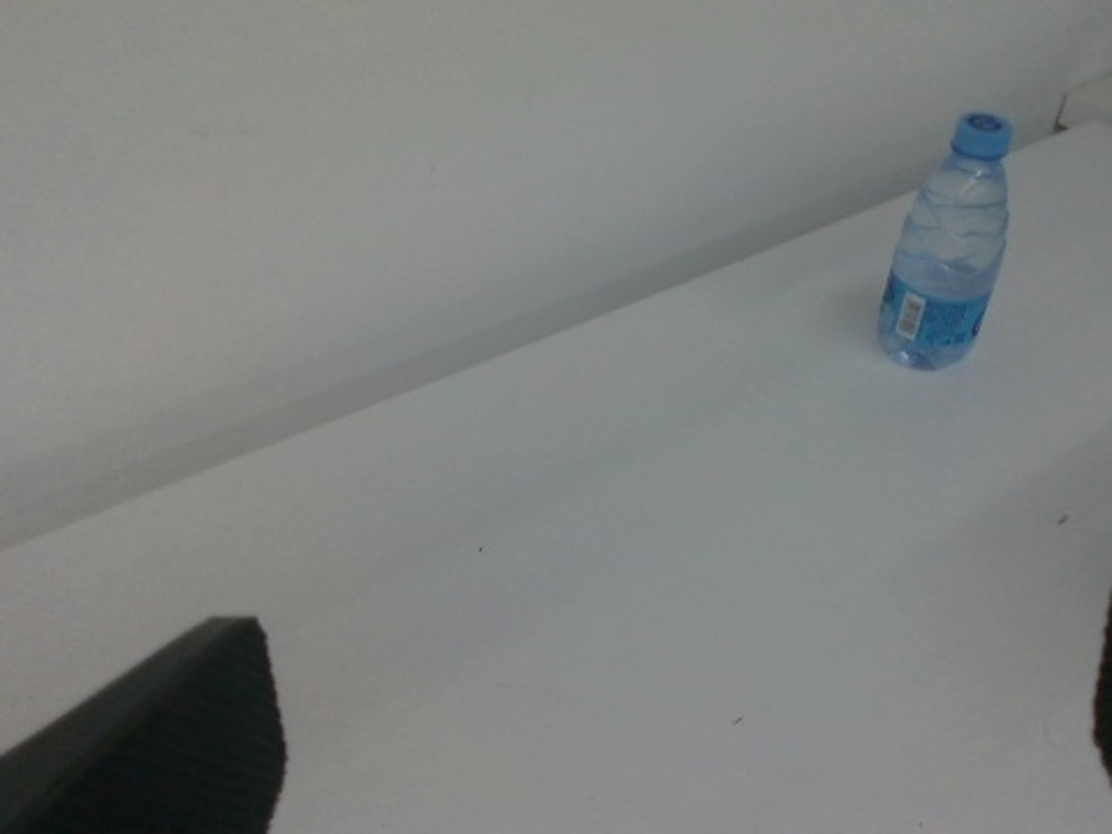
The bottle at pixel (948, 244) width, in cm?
I'd estimate 6.3 cm.
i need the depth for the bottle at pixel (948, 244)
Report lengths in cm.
It's roughly 63.4 cm from the lens.
